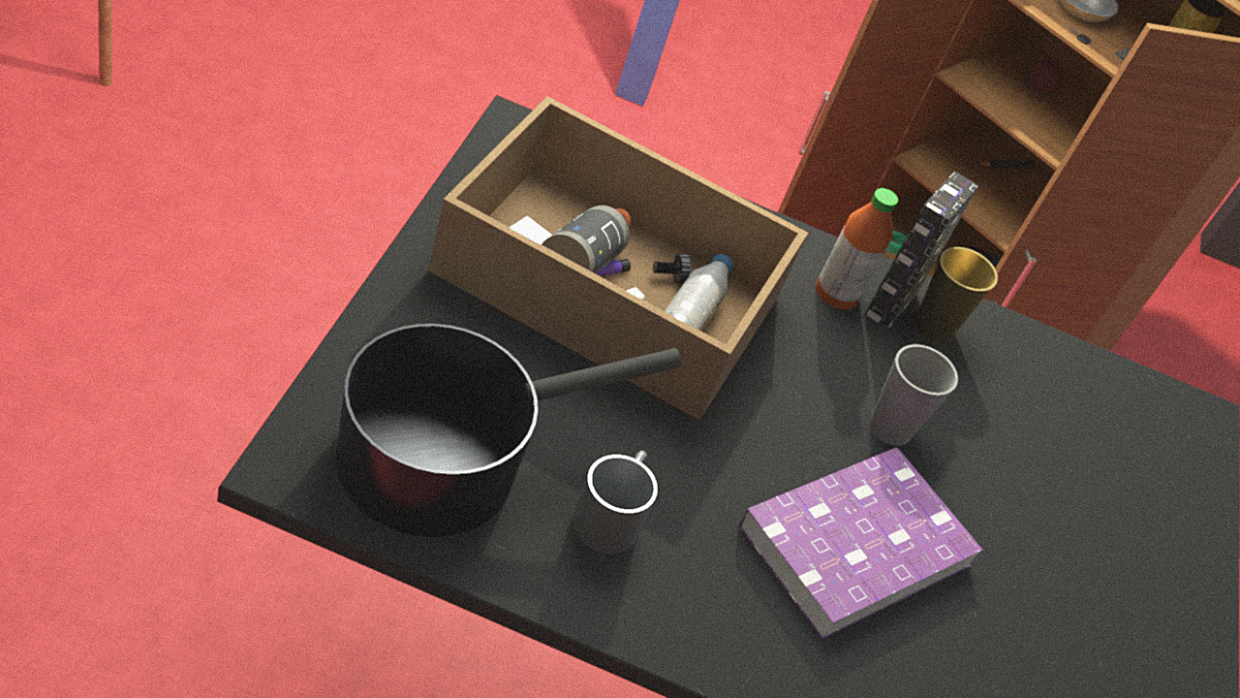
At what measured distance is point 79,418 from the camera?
8.489ft

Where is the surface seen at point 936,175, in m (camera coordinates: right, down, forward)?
(0.660, -0.361, 2.975)

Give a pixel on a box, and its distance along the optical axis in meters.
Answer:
[921, 249], 1.792 meters

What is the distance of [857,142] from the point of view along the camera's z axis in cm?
286.2

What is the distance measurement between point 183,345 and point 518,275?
1.29m

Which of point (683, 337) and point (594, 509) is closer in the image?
point (594, 509)

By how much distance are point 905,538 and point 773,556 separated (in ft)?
0.52

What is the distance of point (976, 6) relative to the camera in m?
2.73

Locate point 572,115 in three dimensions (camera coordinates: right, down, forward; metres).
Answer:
(-0.062, -0.299, 1.832)

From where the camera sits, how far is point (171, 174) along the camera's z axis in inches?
120.42

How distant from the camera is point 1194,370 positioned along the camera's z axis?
3.48 m

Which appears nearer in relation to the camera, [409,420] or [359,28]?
[409,420]

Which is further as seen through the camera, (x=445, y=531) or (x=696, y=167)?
(x=696, y=167)

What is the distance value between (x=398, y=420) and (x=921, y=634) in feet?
2.04

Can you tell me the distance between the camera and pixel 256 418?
8.810ft

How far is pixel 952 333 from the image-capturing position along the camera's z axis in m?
1.89

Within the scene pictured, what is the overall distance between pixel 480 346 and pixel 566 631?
321 mm

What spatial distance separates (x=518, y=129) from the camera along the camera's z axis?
1784 millimetres
